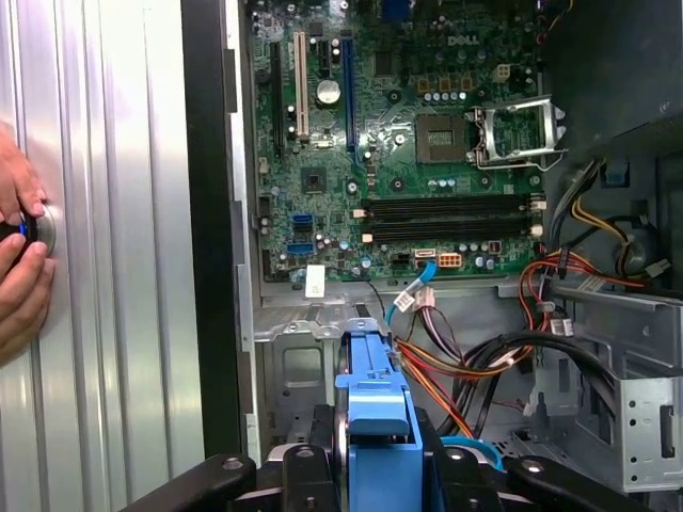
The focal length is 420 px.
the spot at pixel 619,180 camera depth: 37.4cm
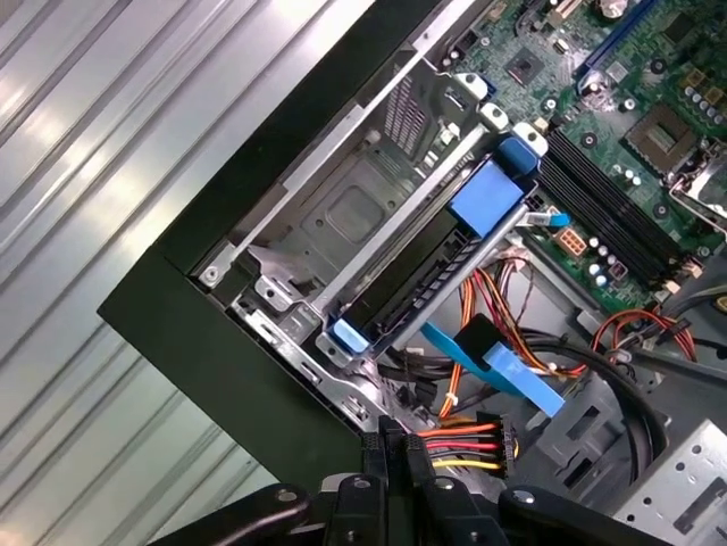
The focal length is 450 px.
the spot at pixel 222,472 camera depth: 35.5cm
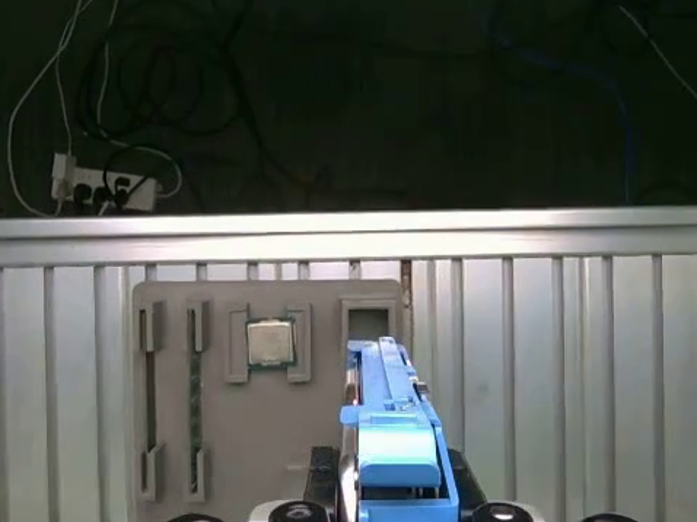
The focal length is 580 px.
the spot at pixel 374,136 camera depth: 127.6cm
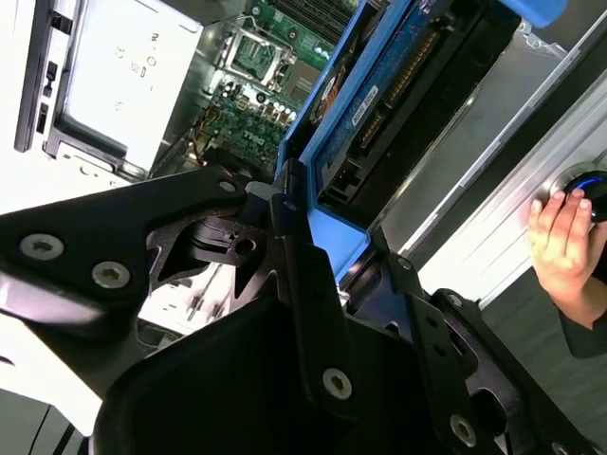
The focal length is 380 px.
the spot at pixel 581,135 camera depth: 45.9cm
